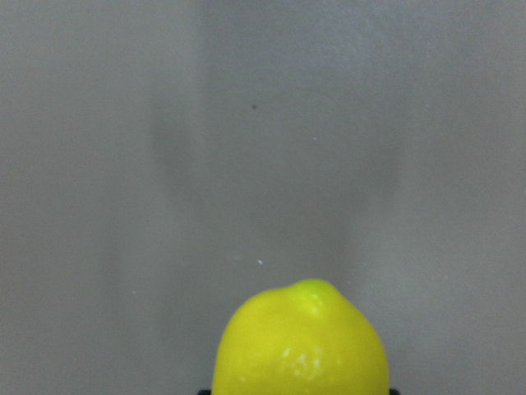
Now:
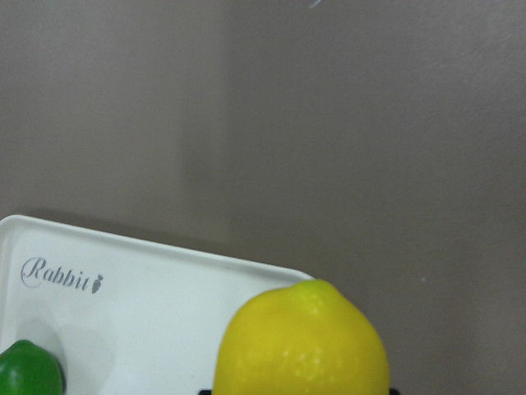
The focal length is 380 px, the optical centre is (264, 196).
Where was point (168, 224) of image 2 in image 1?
out of view
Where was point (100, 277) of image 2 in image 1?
out of view
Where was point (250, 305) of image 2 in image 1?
moved
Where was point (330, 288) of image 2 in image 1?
moved
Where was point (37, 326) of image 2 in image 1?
out of view
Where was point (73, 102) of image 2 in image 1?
out of view
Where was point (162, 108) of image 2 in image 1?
out of view
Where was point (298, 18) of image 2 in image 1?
out of view
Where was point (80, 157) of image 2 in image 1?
out of view
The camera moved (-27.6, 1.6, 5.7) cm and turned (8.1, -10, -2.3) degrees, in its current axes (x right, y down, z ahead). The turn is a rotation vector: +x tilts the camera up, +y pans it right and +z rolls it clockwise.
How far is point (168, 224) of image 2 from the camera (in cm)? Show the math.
Same point in image 1: out of view, so can't triangulate
Estimated depth: about 29.5 cm
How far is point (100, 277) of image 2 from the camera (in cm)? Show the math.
Same point in image 1: out of view, so can't triangulate
Estimated depth: about 31.2 cm
